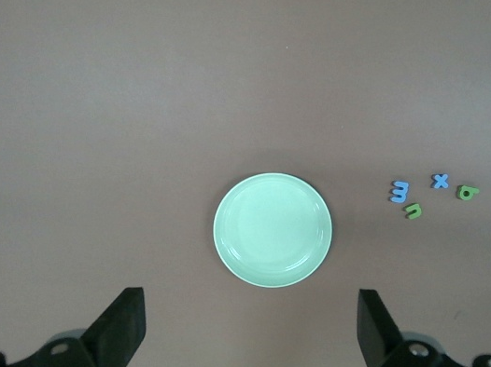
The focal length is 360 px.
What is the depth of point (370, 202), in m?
0.63
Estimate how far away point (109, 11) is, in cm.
58.2
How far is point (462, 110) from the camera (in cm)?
61.4
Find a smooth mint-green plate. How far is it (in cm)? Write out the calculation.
Location: (272, 227)
Edge pixels: (214, 230), (331, 230)
Apparent span = 331 - 214 = 117 px
Real span: about 19.9 cm
Distance = focal length * real span / apparent span = 360 * 19.9 / 117 = 61.2 cm
